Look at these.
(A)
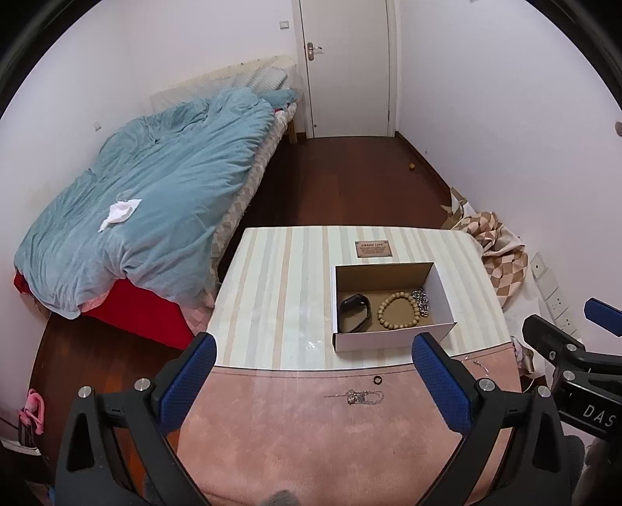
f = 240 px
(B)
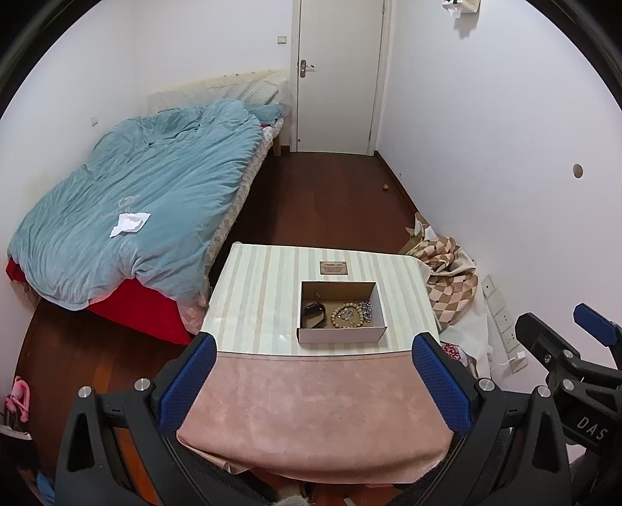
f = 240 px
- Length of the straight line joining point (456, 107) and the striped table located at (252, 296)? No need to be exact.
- 53 inches
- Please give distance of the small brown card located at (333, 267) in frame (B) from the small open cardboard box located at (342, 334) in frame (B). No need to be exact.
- 9 inches
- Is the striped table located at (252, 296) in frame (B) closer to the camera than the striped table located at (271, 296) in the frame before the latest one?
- no
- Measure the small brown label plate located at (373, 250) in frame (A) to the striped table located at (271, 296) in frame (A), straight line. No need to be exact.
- 9 inches
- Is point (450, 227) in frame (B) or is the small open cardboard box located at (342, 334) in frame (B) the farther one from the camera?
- point (450, 227) in frame (B)
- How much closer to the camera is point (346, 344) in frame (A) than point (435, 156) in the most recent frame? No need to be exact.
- 36 inches
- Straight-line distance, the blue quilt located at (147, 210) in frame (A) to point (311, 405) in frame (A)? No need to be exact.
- 19 inches
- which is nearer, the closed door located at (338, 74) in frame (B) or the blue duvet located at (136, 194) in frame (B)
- the blue duvet
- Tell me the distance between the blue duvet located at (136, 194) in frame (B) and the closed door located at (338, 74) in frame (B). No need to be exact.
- 84 inches
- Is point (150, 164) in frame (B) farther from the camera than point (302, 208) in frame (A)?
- no
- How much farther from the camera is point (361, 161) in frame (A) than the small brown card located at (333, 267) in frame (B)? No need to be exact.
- 44 inches
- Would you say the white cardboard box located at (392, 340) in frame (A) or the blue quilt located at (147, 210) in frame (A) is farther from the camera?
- the blue quilt
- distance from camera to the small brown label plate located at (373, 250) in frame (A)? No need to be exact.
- 20 inches
